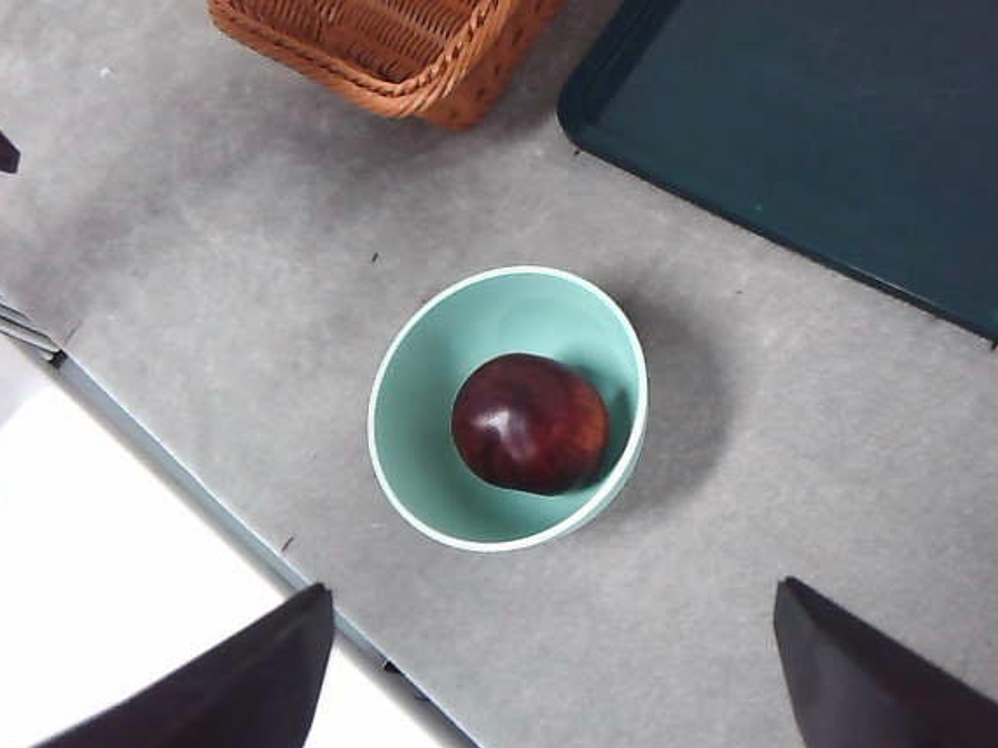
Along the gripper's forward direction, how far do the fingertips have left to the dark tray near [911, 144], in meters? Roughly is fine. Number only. 0.26
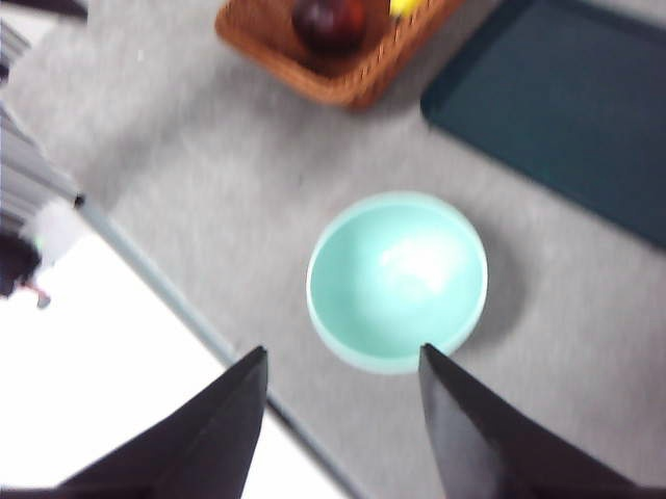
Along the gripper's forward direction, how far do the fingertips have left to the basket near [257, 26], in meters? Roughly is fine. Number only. 0.41
